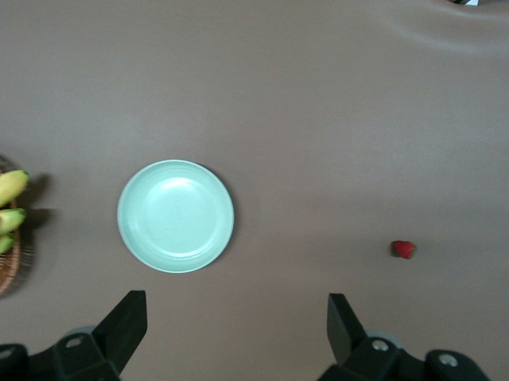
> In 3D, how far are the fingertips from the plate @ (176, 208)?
409 mm
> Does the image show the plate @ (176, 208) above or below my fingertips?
above
